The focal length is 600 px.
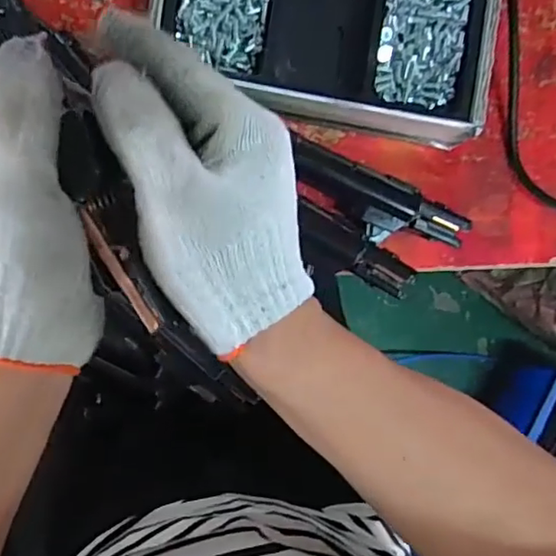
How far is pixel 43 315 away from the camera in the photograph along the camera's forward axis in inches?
9.49

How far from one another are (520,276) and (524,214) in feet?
2.43

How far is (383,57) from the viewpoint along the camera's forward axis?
0.41 metres

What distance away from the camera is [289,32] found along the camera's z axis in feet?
1.37

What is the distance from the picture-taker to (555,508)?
0.31 metres

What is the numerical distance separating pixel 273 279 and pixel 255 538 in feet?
0.60

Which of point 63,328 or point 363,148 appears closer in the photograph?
point 63,328

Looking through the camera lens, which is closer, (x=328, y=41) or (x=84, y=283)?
(x=84, y=283)

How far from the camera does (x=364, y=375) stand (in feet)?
0.92

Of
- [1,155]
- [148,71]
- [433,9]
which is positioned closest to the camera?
[1,155]

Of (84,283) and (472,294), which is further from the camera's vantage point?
(472,294)

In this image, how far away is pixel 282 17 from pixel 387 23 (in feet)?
0.23

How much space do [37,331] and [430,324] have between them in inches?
44.04

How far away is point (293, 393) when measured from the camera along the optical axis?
0.894 ft

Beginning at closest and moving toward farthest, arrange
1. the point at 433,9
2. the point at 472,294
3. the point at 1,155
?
the point at 1,155
the point at 433,9
the point at 472,294

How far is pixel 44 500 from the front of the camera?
1.396ft

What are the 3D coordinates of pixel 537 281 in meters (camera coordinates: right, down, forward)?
(0.470, 0.008, 1.125)

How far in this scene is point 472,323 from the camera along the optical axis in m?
1.27

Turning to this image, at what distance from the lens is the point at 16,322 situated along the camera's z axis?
235mm

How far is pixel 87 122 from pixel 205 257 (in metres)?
0.09

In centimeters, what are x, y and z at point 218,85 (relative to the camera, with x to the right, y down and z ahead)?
(-2.6, -8.2, 25.6)

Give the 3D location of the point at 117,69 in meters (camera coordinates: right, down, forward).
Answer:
(-0.069, -0.088, 0.252)

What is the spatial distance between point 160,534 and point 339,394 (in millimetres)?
195
